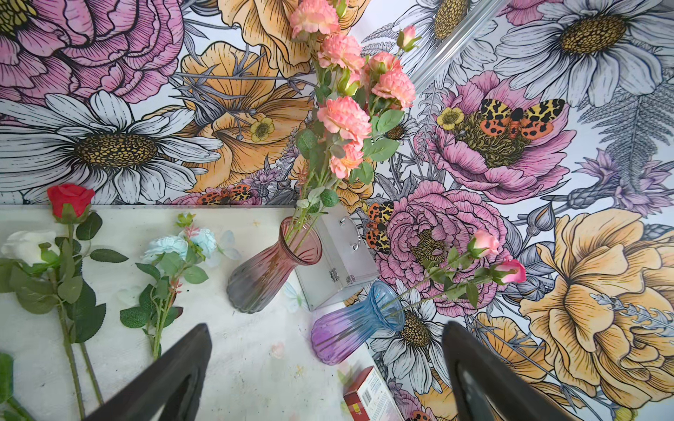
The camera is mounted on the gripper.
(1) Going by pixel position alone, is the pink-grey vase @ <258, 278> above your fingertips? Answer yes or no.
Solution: Yes.
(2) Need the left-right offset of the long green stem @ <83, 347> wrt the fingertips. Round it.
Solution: The left/right gap between the gripper fingers and the long green stem @ <83, 347> measures 34 centimetres left.
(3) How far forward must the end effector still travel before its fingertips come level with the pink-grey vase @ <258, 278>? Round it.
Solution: Along the gripper's pointing direction, the pink-grey vase @ <258, 278> lies ahead of the fingertips by 30 centimetres.
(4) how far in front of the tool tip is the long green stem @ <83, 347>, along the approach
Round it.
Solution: The approach depth from the fingertips to the long green stem @ <83, 347> is about 15 centimetres.
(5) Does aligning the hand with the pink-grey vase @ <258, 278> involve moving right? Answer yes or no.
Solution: no
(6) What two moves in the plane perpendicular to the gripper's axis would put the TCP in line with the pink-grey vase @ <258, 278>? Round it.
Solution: In the tool frame, pointing the fingers straight at the pink-grey vase @ <258, 278> calls for a shift of 14 centimetres left and 25 centimetres down.
